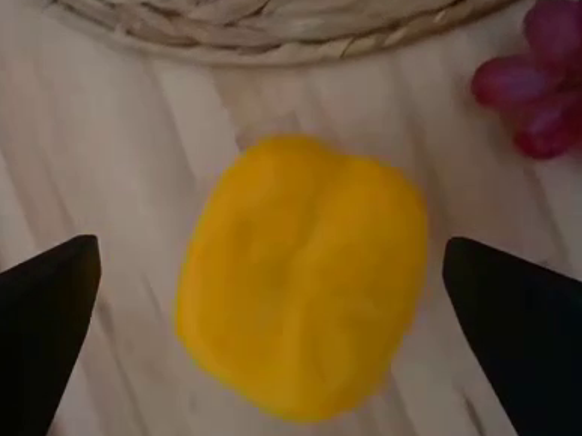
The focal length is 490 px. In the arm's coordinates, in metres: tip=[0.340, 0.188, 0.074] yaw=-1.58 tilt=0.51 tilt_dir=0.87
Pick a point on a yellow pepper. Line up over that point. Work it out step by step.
Yellow pepper: pixel (303, 272)
Where the gripper would land: (302, 251)
Offset right in the image ≈ 0.000 m
Offset up in the image ≈ -0.005 m
Image right, in the arm's axes = (cos(yaw), sin(yaw)) = (cos(-1.58), sin(-1.58)) = (-0.009, -1.000)
Image up, in the arm's axes = (-sin(yaw), cos(yaw)) = (1.000, -0.009)
Move = offset right × image right + offset up × image up = 0.000 × (-0.009, -1.000) + (-0.005) × (1.000, -0.009) = (-0.005, 0.000) m
New position = tip + move = (0.340, 0.188) + (-0.005, 0.000) = (0.335, 0.188) m
Length of the move = √((-0.005)² + 0.000²) = 0.005 m
Lined up already (within 0.02 m)? 0.005 < 0.02, so yes
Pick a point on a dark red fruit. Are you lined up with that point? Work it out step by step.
Dark red fruit: pixel (513, 81)
Where the gripper would land: (302, 251)
Offset right in the image ≈ 0.051 m
Offset up in the image ≈ 0.045 m
Image right, in the arm's axes = (cos(yaw), sin(yaw)) = (cos(-1.58), sin(-1.58)) = (-0.009, -1.000)
Image up, in the arm's axes = (-sin(yaw), cos(yaw)) = (1.000, -0.009)
Move = offset right × image right + offset up × image up = 0.051 × (-0.009, -1.000) + 0.045 × (1.000, -0.009) = (0.045, -0.051) m
New position = tip + move = (0.340, 0.188) + (0.045, -0.051) = (0.385, 0.137) m
Length of the move = √(0.045² + (-0.051)²) = 0.068 m
Lined up (within 0.02 m)? 0.068 ≥ 0.02, so no
